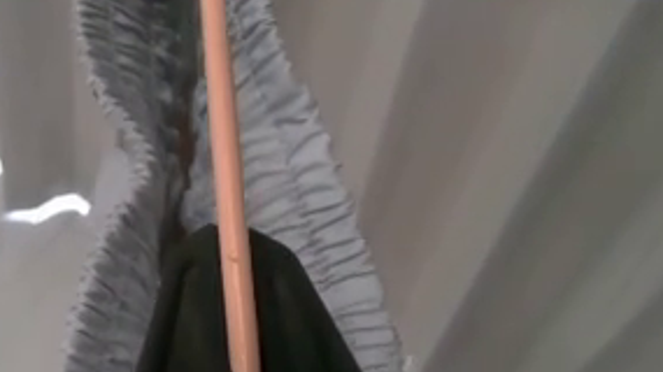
please estimate depth for the surface at (x=354, y=22)
(in centimetres)
97.8 cm

Is the camera more than 51 cm away from the surface at (x=615, y=210)? (yes/no)
Yes

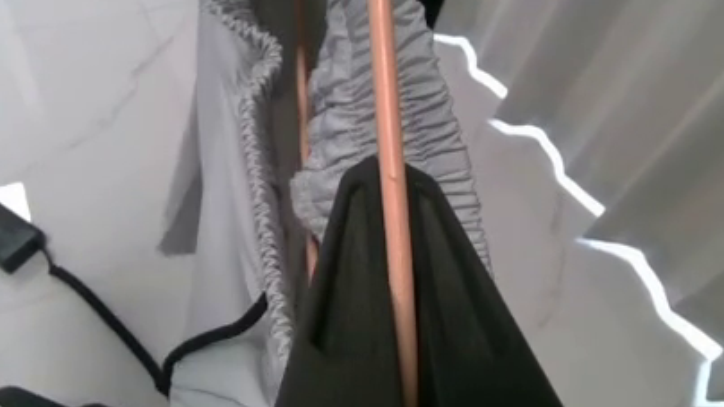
please estimate depth for the surface at (x=147, y=364)
(in centimetres)
106.4 cm

Is the camera more than 100 cm away from the surface at (x=445, y=40)? (yes/no)
Yes

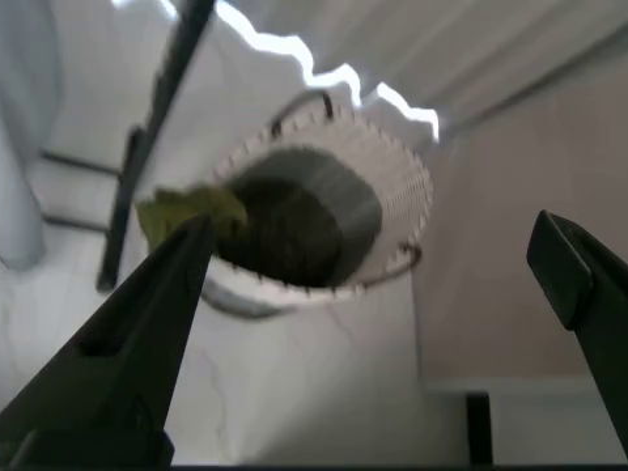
please estimate depth for the surface at (x=475, y=335)
(in centimetres)
118.9 cm

Is the camera more than 70 cm away from the surface at (x=489, y=123)? (yes/no)
Yes

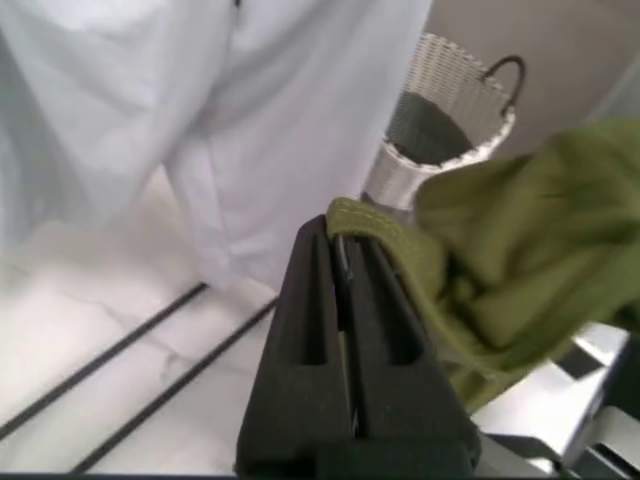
please estimate depth for the surface at (x=488, y=55)
(in centimetres)
140.7 cm

Is the camera more than 60 cm away from the surface at (x=602, y=359)? (yes/no)
Yes

